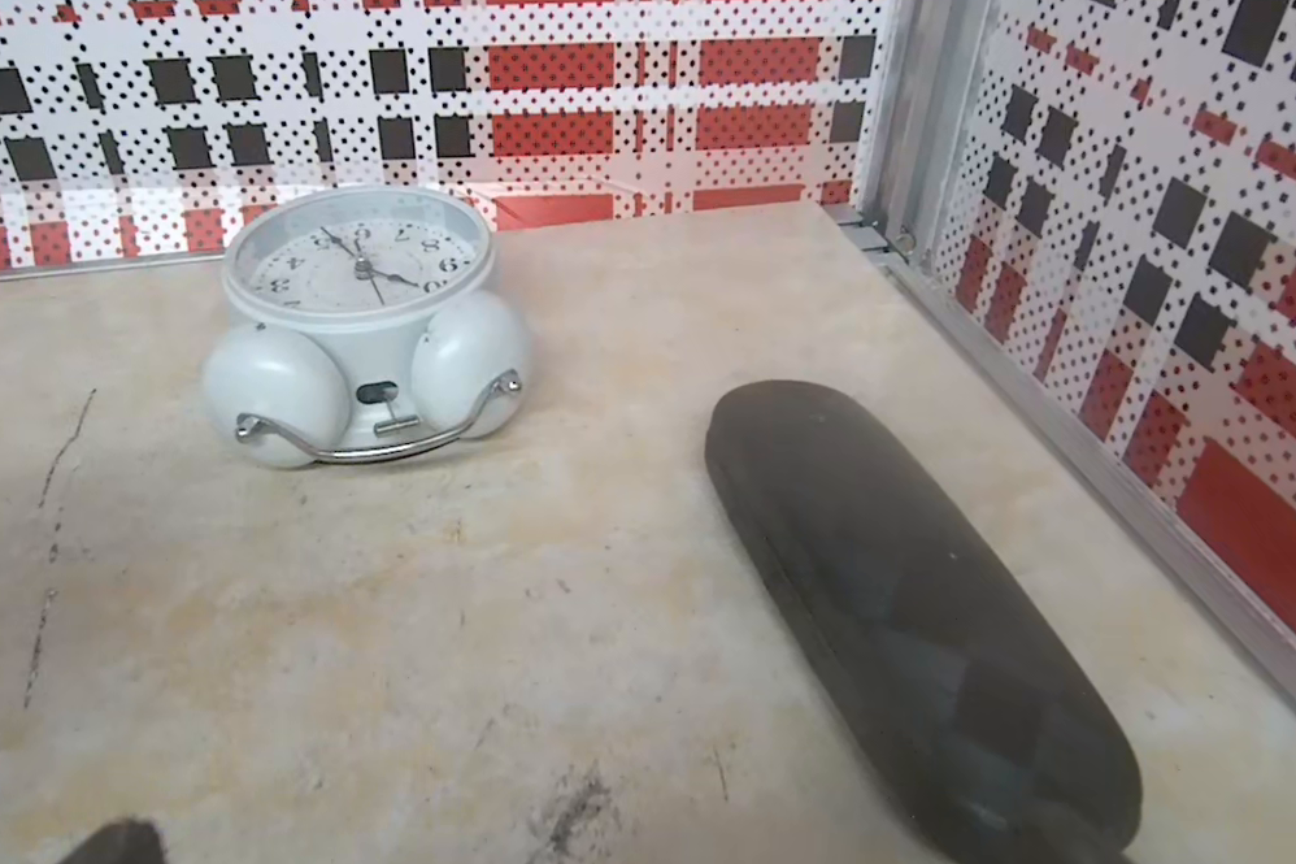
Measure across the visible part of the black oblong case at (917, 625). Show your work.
True span ≈ 6.1 cm
Endpoints: (824, 691), (1003, 565)
Span in the image = √((1003 - 824)² + (691 - 565)²) = 219 px
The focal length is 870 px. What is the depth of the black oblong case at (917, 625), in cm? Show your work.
Depth = focal length × true span / span in the image = 870 × 6.1 / 219 = 24.2 cm
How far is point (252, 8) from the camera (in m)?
0.443
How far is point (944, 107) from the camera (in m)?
0.494
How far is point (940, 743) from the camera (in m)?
0.207
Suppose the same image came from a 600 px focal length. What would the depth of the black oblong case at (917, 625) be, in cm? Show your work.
Depth = focal length × true span / span in the image = 600 × 6.1 / 219 = 16.7 cm
